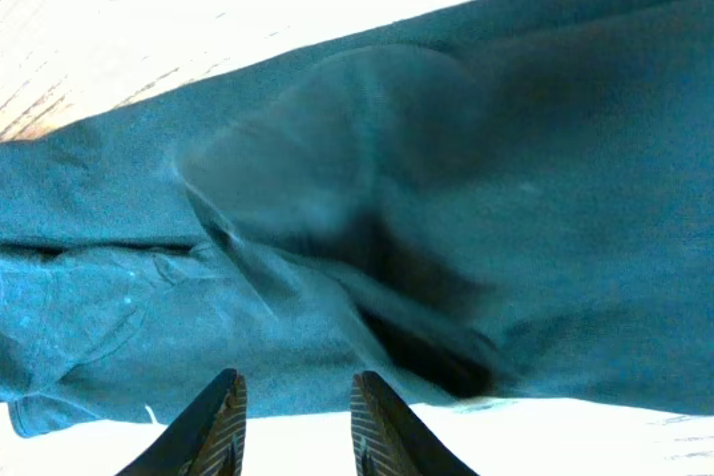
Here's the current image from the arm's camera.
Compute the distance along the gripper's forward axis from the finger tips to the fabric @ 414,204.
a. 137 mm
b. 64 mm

b

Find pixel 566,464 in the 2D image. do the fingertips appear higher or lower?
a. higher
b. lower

a

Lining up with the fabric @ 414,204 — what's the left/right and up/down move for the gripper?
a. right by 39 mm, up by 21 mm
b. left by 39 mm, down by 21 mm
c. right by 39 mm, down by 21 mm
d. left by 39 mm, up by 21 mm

a

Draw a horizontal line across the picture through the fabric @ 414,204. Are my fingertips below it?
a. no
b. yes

b

